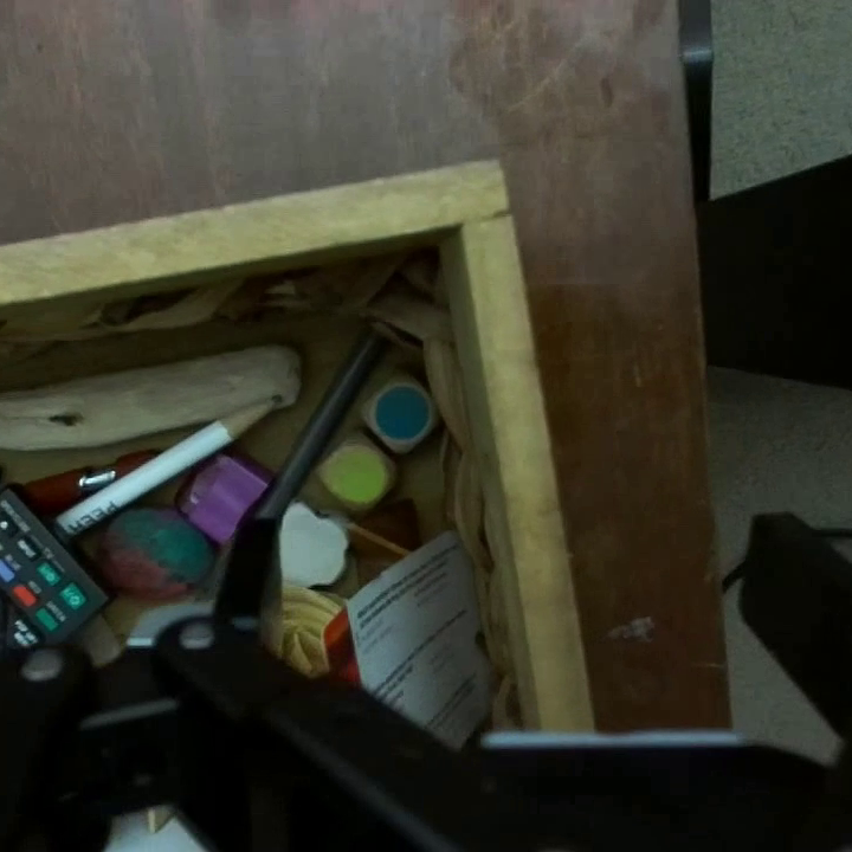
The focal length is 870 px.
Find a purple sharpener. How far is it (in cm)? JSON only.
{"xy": [230, 481], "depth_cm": 27.3}
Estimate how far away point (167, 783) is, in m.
0.12
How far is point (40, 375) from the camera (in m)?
0.28
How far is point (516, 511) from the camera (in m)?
0.17
